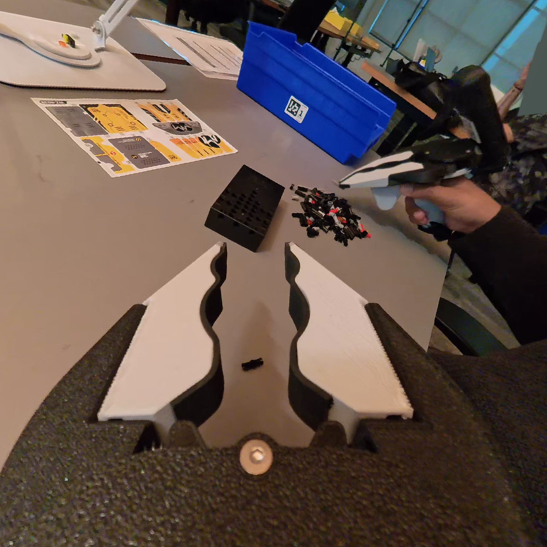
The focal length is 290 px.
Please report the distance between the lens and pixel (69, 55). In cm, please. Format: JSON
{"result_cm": 33.8}
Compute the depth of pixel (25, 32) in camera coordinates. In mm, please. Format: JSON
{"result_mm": 331}
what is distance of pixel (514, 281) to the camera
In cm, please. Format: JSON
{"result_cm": 39.4}
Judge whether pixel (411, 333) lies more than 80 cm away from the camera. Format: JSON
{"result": false}
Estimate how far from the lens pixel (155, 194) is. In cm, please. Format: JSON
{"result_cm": 27.1}
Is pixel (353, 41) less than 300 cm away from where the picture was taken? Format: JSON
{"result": false}
